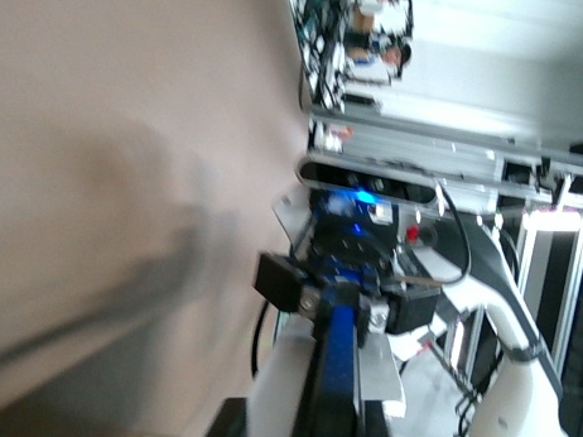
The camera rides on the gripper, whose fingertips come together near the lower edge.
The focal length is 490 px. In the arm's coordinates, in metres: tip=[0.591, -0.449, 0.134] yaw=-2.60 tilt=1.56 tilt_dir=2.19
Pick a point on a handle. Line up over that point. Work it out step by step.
Handle: pixel (332, 349)
Going straight down, the gripper lands: left of the picture
Gap right in the picture ≈ 0.027 m
Gap up in the picture ≈ -0.004 m
Picture right, in the arm's axes = (cos(yaw), sin(yaw)) = (cos(-2.60), sin(-2.60)) = (-0.857, -0.516)
Picture up, in the arm's axes = (-sin(yaw), cos(yaw)) = (0.516, -0.857)
Move = gap right × picture right + gap up × picture up = 0.027 × (-0.857, -0.516) + (-0.004) × (0.516, -0.857) = (-0.025, -0.011) m
Target = tip + move = (0.591, -0.449) + (-0.025, -0.011) = (0.566, -0.460) m
Distance to move = √((-0.025)² + (-0.011)²) = 0.027 m
Lined up to begin with (within 0.02 m)? 0.027 ≥ 0.02, so no
